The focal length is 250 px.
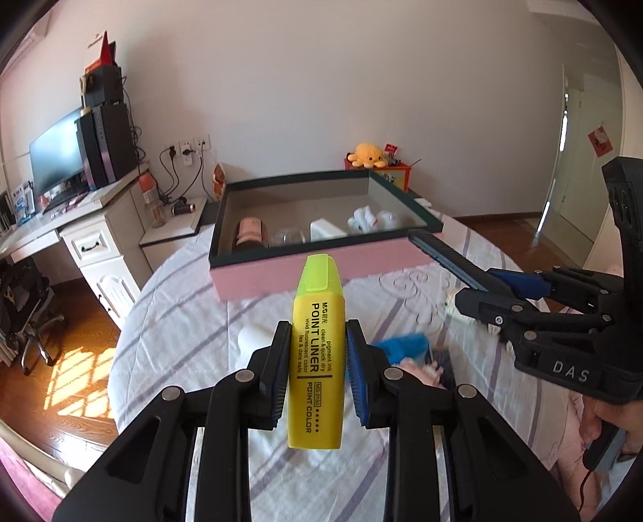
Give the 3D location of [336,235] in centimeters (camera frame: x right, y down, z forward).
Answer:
(2.4, -3.4, 28.8)

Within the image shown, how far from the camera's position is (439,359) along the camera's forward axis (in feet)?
0.602

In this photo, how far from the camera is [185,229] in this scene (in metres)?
0.985

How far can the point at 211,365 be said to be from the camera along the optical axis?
0.198 meters

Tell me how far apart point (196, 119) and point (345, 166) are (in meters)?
0.877

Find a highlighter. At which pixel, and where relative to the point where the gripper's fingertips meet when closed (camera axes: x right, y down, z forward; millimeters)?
(318,353), offset (2, 3, -30)

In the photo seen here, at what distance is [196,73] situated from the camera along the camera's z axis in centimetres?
85.0

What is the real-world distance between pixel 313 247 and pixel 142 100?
135.5cm

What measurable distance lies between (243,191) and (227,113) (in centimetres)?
93.7

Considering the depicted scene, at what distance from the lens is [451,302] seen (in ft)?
0.756

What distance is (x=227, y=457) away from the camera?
0.137ft

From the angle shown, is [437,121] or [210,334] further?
[437,121]

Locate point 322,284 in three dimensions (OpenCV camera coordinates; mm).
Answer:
(4, 10, 122)

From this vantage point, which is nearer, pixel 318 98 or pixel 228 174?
pixel 318 98

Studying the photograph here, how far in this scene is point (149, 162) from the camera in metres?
1.043

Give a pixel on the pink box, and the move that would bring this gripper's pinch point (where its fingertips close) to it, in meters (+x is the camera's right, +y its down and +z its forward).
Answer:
(322, 225), offset (0.008, -0.083, 0.176)

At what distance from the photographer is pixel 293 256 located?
0.253 metres

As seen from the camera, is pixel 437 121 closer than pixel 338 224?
No

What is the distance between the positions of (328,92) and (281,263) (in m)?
1.238

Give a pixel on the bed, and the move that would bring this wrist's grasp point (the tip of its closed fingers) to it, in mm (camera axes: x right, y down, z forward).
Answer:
(181,321), offset (-145, 28, 105)
